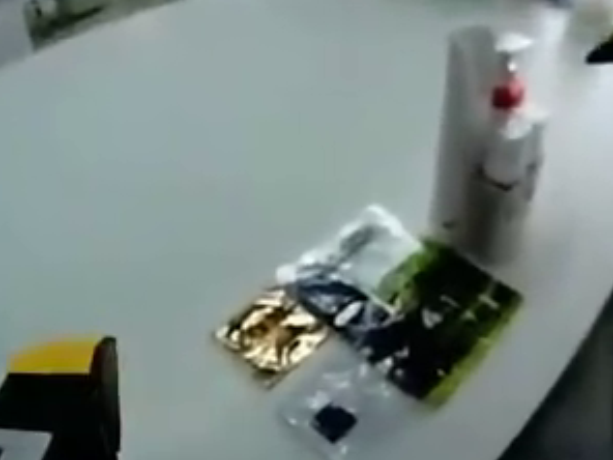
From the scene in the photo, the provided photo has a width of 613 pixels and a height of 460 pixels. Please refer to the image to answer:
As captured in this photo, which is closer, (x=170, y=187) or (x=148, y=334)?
(x=148, y=334)

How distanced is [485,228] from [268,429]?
0.688 ft

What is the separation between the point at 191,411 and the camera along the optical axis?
27.0cm

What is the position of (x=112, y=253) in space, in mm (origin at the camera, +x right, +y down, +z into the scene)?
(-178, 27, 379)

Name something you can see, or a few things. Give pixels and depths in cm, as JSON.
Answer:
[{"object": "red-topped bottle", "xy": [508, 158], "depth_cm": 26.9}]

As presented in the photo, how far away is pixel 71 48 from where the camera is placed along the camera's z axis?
83.6cm

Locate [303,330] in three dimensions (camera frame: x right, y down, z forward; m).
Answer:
(-0.003, 0.072, 0.311)

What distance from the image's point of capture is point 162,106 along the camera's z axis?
1.900 feet

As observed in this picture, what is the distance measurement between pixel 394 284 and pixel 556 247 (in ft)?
0.486

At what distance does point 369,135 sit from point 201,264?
0.787 feet

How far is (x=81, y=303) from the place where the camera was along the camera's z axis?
1.106 ft

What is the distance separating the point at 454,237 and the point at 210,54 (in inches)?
22.04

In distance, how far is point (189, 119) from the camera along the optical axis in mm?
544

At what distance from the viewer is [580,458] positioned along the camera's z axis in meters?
0.211

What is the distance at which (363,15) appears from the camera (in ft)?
2.686

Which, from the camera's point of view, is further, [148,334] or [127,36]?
[127,36]

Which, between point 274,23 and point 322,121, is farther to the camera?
point 274,23

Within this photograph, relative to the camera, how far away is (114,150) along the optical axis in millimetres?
506
